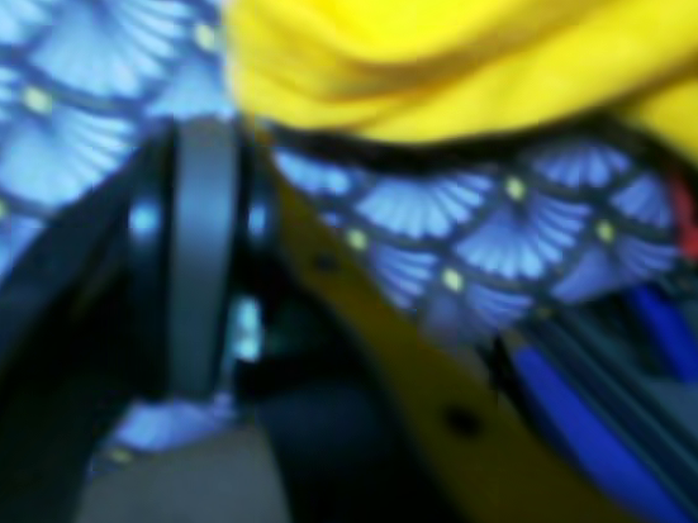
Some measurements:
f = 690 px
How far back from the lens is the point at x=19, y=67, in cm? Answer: I'd say 13.1 cm.
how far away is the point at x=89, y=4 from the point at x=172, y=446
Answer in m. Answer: 0.112 m
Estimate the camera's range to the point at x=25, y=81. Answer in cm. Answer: Maybe 13.3 cm.
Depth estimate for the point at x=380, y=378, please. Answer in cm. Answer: 7.4 cm, roughly.
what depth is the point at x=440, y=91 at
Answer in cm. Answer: Somewhere near 14.3 cm.
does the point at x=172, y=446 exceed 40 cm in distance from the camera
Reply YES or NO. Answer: NO
